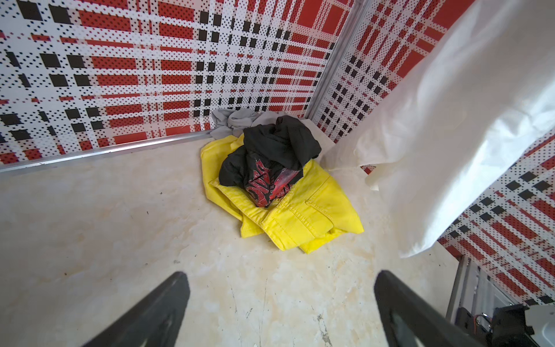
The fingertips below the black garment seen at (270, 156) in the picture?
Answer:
Yes
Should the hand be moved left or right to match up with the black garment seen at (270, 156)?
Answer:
Left
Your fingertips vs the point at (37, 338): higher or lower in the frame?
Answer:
Higher
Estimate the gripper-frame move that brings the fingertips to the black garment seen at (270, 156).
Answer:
1.5 cm to the left / 7.2 cm down / 32.3 cm forward
